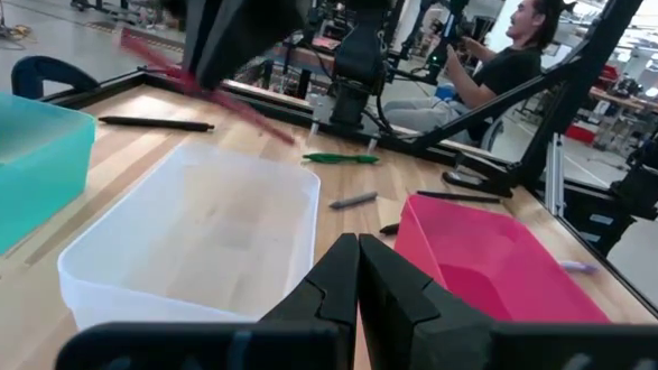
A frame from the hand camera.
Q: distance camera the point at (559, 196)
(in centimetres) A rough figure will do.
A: 63
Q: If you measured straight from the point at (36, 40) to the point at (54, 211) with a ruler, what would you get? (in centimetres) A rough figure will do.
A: 394
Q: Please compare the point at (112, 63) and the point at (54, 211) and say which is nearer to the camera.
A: point at (54, 211)
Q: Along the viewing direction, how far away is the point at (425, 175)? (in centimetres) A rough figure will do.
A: 62
